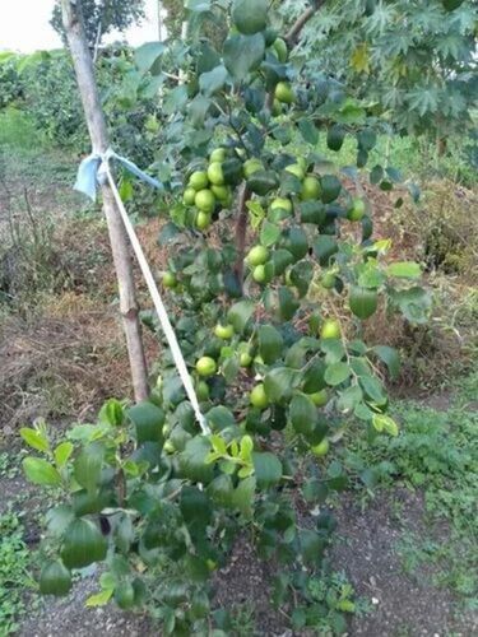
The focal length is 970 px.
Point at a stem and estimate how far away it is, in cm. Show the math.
Position in the image: (241, 233)
Edges: (241, 289), (244, 184)
Size in pixels = √((244 - 241)² + (289 - 184)²) = 105 px
Real size ≈ 20.3 cm
Depth = focal length · real size / size in pixels = 970 · 20.3 / 105 = 187.5 cm
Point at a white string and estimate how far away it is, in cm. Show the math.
Position in the image: (156, 302)
Edges: (105, 157), (207, 432)
Size in pixels = √((207 - 105)² + (432 - 157)²) = 293 px
Real size ≈ 51.6 cm
Depth = focal length · real size / size in pixels = 970 · 51.6 / 293 = 170.8 cm
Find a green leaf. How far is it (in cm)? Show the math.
Position in the image: (89, 466)
Edges: (84, 488), (94, 442)
Size in pixels = √((94 - 84)² + (488 - 442)²) = 47 px
Real size ≈ 6.7 cm
Depth = focal length · real size / size in pixels = 970 · 6.7 / 47 = 138.3 cm
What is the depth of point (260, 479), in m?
1.456
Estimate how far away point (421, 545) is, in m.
2.506
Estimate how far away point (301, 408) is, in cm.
150.7
